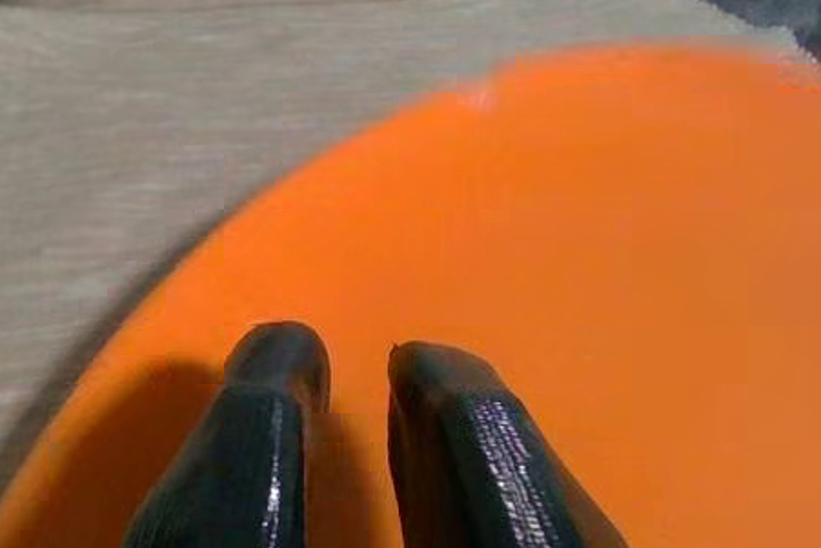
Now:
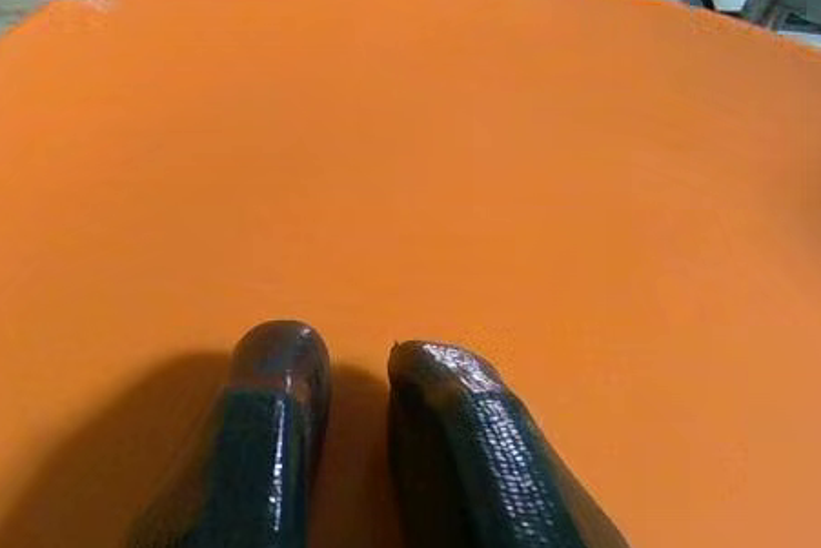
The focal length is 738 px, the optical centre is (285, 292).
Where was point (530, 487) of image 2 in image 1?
on the gripper
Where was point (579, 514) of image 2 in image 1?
on the gripper
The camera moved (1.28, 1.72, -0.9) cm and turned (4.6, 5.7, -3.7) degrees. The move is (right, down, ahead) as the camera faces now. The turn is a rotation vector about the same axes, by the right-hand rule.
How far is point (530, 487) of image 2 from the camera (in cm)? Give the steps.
Same point in image 1: it moves with the camera, so can't triangulate
Estimated depth ≈ 6.5 cm
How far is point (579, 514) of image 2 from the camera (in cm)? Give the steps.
Same point in image 1: it moves with the camera, so can't triangulate
Estimated depth ≈ 6.4 cm
